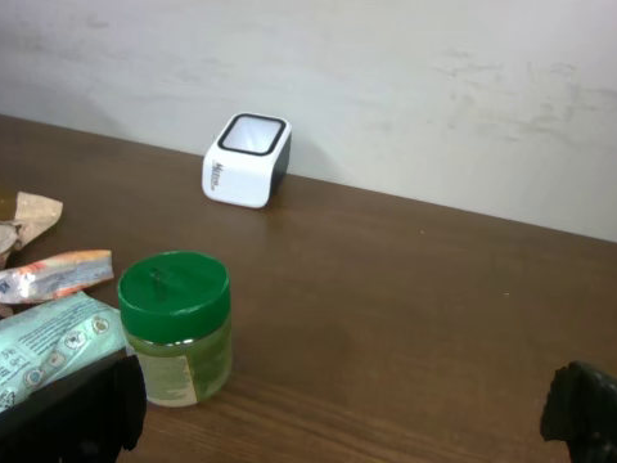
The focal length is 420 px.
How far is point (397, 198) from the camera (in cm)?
62.3
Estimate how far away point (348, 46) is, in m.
0.55
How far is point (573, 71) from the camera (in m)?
0.50
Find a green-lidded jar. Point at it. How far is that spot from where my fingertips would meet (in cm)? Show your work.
Where the fingertips would meet: pixel (339, 383), depth: about 9.5 cm
Green-lidded jar: pixel (174, 284), depth: about 25.8 cm
Forward = object depth - fingertip depth = 25.8 - 9.5 = 16.3 cm
Right of the fingertips: about -10.3 cm
Down from the fingertips: about -0.1 cm
Total distance = sqrt(forward^2 + right^2 + down^2) = sqrt(16.3^2 + (-10.3)^2 + (-0.1)^2) = 19.3 cm
